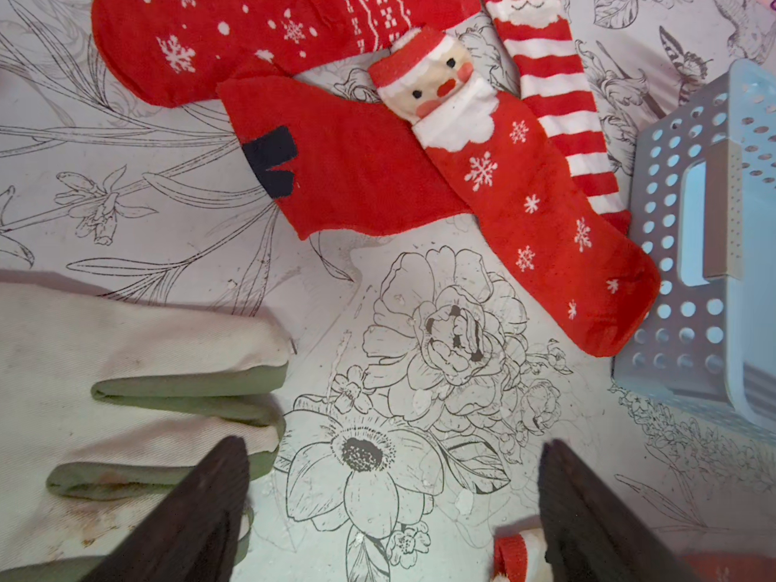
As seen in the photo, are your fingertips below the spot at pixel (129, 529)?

no

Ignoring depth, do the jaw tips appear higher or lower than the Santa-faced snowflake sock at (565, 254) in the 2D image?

lower

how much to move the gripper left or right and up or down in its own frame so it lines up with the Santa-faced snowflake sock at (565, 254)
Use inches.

right by 4.5; down by 1.6

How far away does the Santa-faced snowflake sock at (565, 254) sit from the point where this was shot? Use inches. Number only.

10.4

